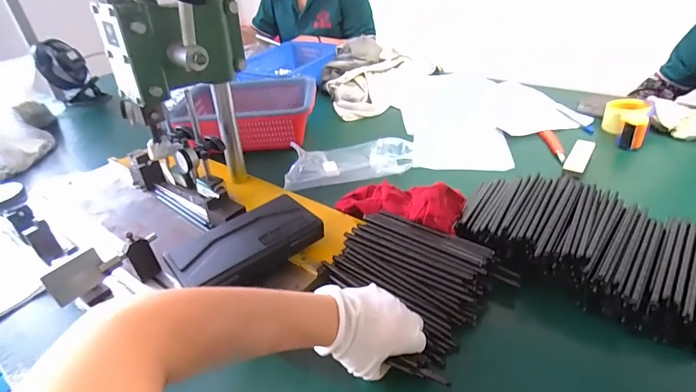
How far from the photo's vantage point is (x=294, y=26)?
136.9 centimetres

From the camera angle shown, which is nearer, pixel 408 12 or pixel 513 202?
pixel 513 202

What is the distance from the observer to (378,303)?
1.315ft

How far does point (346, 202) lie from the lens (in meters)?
0.642

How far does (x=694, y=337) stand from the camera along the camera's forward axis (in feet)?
1.343

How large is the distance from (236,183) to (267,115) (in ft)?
0.490

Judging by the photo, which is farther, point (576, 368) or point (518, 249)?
point (576, 368)

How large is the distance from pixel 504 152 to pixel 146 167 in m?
0.677

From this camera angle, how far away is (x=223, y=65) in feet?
2.022

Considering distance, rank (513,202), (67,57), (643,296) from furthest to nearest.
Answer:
(67,57)
(513,202)
(643,296)

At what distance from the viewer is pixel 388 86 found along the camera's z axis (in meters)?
1.037

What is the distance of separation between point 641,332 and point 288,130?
65.2 cm

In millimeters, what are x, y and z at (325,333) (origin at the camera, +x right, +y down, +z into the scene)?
(-21, 126, 358)

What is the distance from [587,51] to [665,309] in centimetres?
105.8

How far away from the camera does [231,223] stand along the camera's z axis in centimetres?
56.1

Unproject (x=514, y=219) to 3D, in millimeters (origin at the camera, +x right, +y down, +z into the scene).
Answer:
(229, 33, 539)

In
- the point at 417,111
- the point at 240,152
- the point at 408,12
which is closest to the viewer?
the point at 240,152

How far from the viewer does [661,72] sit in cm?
100.7

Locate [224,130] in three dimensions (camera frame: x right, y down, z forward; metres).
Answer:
(-0.214, -0.113, 0.678)

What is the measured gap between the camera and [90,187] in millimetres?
778

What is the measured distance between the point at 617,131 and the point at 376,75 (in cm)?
57.6

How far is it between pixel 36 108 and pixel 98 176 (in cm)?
40.9

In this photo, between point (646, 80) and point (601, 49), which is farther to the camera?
point (601, 49)
